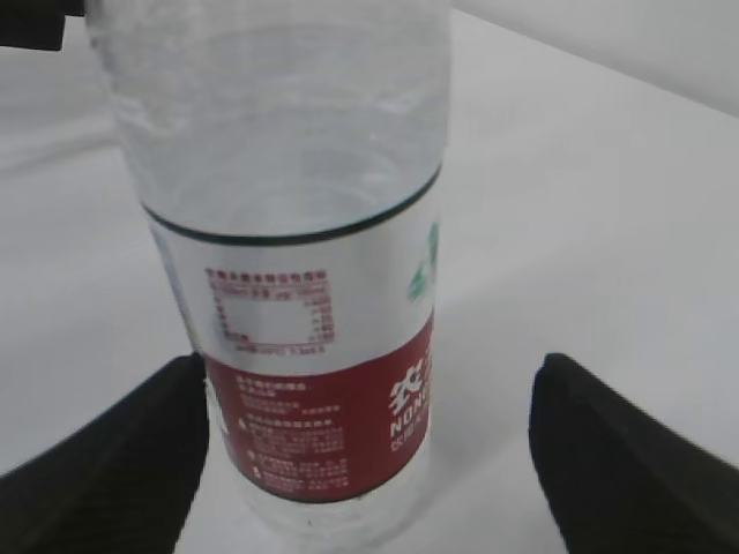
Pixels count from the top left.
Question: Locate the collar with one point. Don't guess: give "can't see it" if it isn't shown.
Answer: can't see it

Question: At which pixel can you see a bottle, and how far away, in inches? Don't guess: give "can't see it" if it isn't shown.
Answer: <301, 266>, 4.0 inches

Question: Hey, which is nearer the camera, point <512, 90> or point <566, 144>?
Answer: Point <566, 144>

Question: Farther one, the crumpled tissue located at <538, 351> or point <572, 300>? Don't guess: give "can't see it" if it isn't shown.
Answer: can't see it

